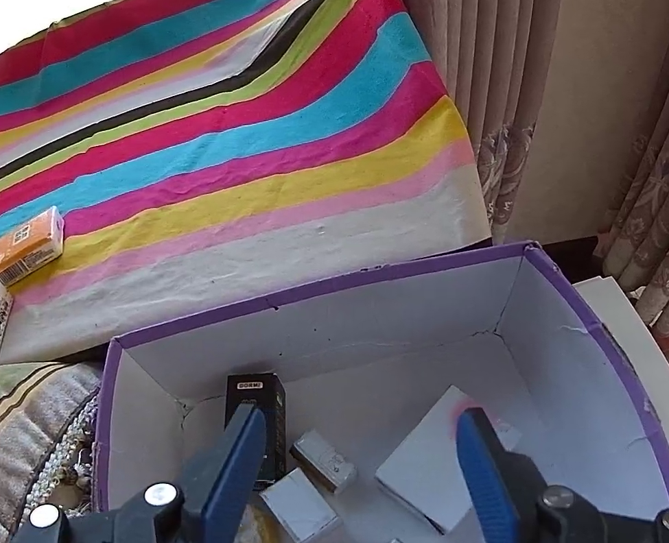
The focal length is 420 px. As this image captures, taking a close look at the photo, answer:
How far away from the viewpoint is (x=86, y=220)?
0.34 m

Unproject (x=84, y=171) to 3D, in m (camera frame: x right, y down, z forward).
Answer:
(-0.280, -0.116, 0.406)

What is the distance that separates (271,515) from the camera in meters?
0.26

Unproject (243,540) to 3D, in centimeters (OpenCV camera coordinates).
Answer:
(-6.3, 17.5, 23.2)

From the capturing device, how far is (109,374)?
0.760 ft

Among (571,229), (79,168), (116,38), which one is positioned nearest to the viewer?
(79,168)

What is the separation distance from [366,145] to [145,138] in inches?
10.11

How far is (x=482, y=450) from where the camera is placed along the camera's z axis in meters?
0.09

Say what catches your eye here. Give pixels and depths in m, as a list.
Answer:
- purple box [569,298]: 0.240 m
- black carton [274,404]: 0.287 m

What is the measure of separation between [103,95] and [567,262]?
1099 millimetres

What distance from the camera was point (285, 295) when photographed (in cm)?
26.4

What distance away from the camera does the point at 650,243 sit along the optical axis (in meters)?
0.72

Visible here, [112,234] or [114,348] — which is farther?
[112,234]

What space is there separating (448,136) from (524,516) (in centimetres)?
30.1

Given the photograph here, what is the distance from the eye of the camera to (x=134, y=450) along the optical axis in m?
0.23

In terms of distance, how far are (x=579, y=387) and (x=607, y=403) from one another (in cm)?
2.9

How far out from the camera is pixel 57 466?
172 millimetres

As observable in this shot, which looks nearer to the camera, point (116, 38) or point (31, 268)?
point (31, 268)
